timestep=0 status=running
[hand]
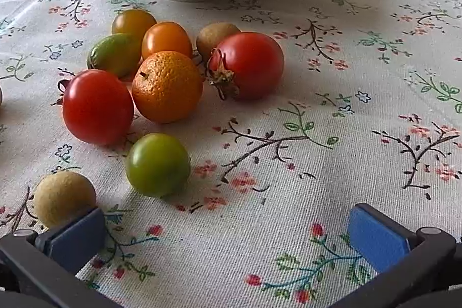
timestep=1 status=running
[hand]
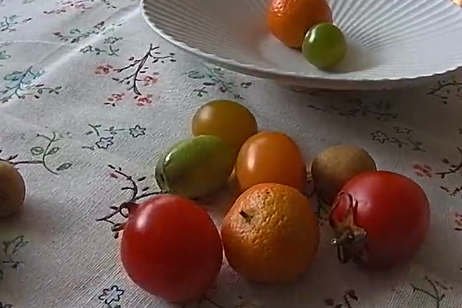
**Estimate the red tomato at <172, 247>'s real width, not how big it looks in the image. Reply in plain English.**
Width-wise, the red tomato at <172, 247> comes in at 0.036 metres.

